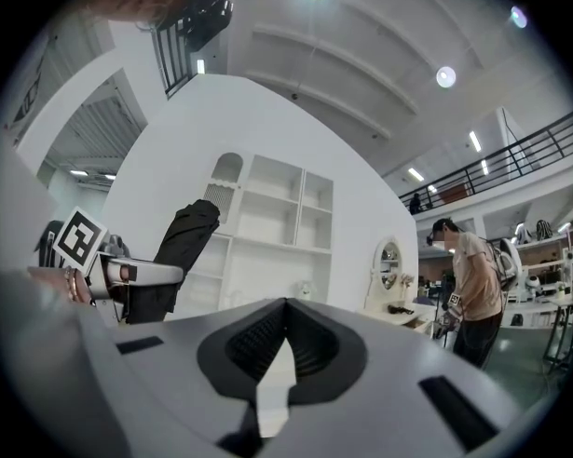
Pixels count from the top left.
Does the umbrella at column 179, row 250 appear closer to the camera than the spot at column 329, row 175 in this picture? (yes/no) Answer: Yes.
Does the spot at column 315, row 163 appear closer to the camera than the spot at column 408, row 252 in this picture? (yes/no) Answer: Yes.
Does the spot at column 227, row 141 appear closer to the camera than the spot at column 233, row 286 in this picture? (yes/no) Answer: No.
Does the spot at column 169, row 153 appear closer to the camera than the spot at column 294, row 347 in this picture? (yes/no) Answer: No.
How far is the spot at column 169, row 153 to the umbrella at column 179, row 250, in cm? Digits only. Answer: 136.0
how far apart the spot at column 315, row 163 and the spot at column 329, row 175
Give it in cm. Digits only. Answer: 20.3
